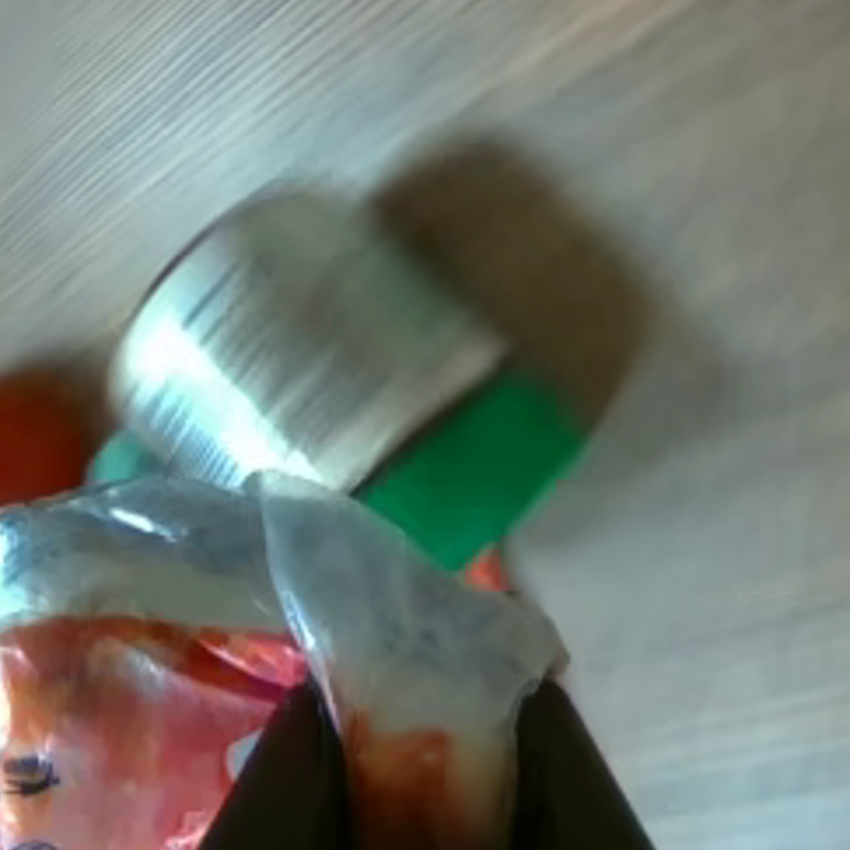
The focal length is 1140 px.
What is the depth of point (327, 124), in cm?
27.5
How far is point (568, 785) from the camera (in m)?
0.073
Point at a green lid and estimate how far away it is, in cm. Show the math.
Location: (456, 487)
Edge pixels: (435, 424), (524, 513)
Apparent size = √((524 - 435)² + (513 - 424)²) = 126 px
Actual size ≈ 2.4 cm
Depth = focal length · actual size / apparent size = 1140 · 2.4 / 126 = 21.7 cm
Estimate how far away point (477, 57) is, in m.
0.251
